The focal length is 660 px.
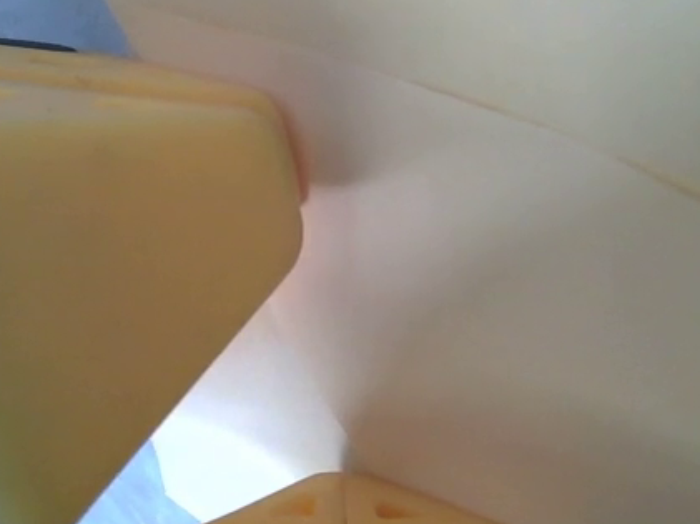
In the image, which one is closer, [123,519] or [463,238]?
[463,238]

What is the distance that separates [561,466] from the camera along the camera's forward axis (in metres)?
0.07

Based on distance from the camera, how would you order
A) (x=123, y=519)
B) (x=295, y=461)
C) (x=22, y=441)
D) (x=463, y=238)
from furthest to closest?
(x=123, y=519) → (x=295, y=461) → (x=463, y=238) → (x=22, y=441)

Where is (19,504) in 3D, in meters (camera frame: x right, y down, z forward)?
(-0.022, 0.016, 0.043)

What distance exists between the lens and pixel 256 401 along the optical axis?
10.0cm

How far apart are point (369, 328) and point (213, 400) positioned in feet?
0.14

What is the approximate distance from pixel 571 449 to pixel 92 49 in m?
0.08

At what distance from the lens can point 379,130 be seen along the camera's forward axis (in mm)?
66

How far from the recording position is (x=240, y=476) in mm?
111

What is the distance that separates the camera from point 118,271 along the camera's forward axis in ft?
0.16

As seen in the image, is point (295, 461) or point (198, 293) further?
point (295, 461)

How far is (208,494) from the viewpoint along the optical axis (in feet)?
0.40

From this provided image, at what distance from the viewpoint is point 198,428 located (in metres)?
0.12

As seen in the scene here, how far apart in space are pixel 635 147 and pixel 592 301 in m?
0.01

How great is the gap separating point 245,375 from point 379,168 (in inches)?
1.78

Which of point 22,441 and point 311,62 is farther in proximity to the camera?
point 311,62

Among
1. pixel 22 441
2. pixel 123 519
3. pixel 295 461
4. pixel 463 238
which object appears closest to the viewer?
pixel 22 441

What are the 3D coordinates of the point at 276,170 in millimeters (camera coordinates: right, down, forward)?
(-7, -9, 67)

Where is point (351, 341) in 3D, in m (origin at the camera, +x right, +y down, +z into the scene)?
(0.000, 0.010, 0.081)

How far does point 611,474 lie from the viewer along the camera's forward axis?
62 mm

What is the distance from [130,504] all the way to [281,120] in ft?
0.38

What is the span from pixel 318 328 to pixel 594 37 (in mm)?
48

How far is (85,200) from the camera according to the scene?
4.6cm
